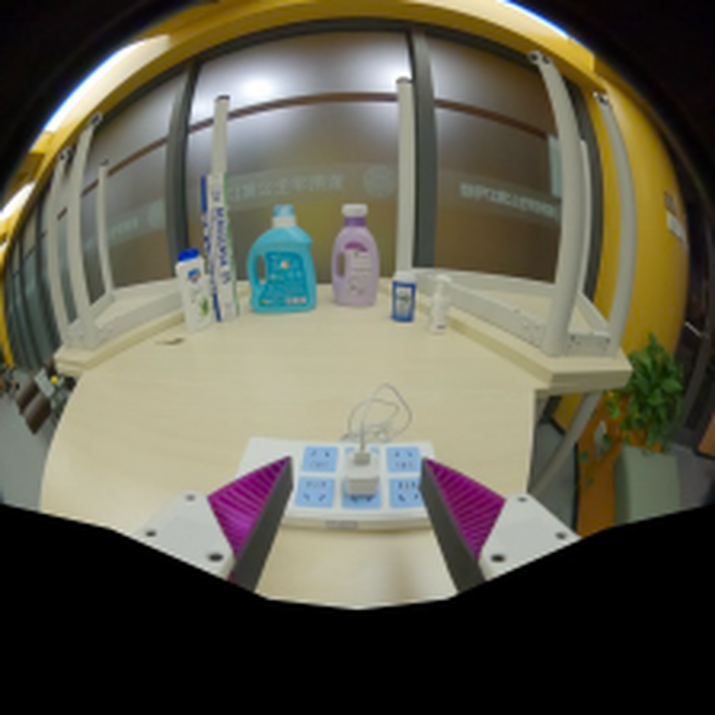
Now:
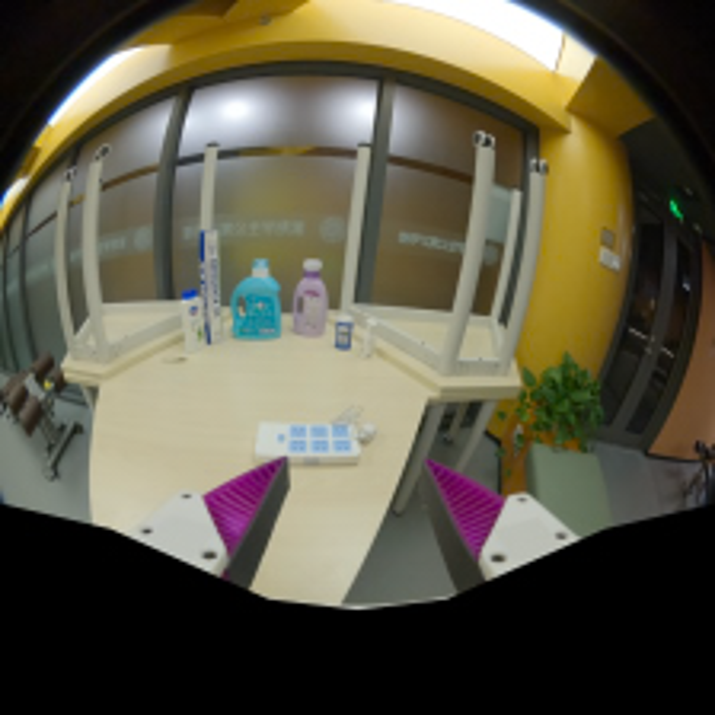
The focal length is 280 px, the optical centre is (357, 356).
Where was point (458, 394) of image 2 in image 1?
[569, 382]
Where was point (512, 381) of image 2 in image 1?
[622, 364]
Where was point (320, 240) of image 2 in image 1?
[365, 194]
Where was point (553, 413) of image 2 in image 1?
[646, 407]
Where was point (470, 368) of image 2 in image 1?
[581, 345]
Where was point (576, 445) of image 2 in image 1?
[659, 446]
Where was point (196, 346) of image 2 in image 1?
[200, 323]
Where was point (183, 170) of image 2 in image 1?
[195, 137]
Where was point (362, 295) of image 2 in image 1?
[422, 258]
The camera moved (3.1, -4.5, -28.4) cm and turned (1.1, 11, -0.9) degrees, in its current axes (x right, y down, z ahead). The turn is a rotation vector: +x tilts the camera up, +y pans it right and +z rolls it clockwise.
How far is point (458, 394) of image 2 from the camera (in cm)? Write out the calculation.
Same point in image 1: (569, 382)
Lens distortion: too large to triangulate
Depth ≈ 77.6 cm
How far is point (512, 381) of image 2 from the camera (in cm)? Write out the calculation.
Same point in image 1: (622, 364)
Lens distortion: too large to triangulate
Depth ≈ 83.0 cm
